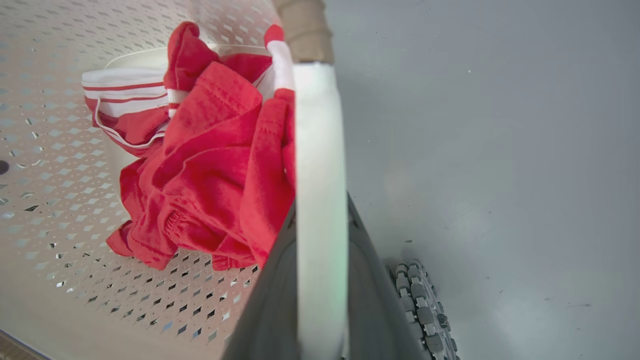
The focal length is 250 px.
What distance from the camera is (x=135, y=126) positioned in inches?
9.36

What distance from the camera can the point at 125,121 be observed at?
0.240 m

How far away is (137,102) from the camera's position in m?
0.237

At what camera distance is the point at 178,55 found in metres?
0.174
